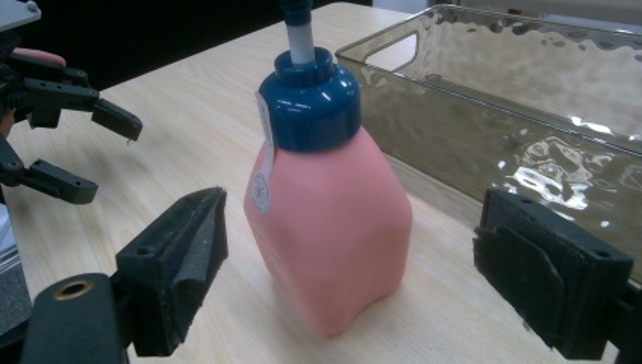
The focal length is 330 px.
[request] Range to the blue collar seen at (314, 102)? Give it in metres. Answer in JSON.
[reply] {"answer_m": 0.109}
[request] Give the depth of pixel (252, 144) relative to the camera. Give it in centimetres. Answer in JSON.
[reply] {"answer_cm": 31.9}
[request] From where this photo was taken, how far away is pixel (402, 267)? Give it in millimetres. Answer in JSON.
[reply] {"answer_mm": 177}
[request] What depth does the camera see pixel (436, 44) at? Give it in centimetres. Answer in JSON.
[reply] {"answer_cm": 35.6}
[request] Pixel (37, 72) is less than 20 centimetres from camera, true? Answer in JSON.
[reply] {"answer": false}
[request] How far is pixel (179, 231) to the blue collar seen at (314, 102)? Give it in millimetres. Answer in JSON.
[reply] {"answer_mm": 60}
